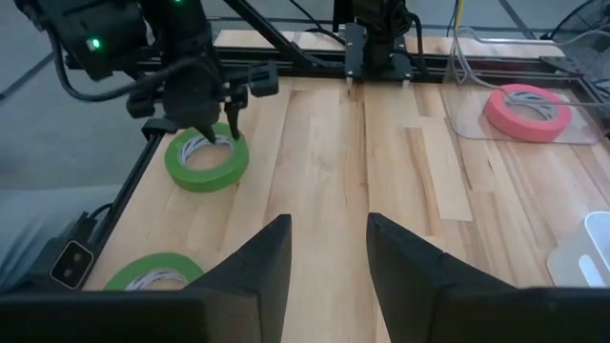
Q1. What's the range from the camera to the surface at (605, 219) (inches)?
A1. 12.5 inches or so.

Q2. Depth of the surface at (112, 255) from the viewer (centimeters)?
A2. Depth: 38.0 centimeters.

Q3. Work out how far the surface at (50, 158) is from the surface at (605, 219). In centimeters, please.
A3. I'd say 211.9 centimeters.

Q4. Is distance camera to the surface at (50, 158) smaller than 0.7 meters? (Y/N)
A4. N

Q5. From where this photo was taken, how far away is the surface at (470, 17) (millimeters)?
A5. Around 2602 millimeters.

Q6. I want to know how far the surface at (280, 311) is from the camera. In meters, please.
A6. 0.081 meters.

